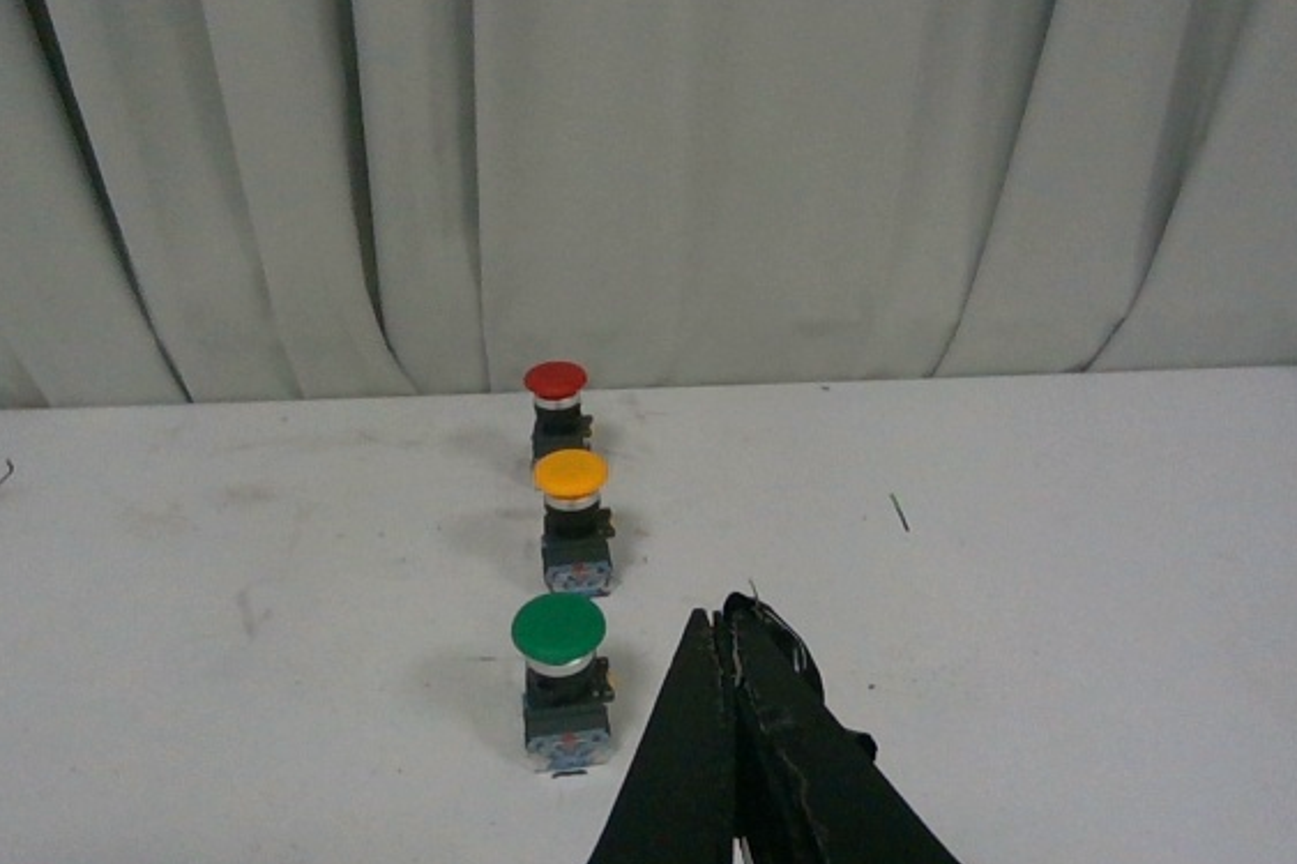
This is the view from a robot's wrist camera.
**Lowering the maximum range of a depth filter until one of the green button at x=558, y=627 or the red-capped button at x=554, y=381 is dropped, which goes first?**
the red-capped button

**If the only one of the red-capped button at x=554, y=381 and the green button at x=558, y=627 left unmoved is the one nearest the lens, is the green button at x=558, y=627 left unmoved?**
yes

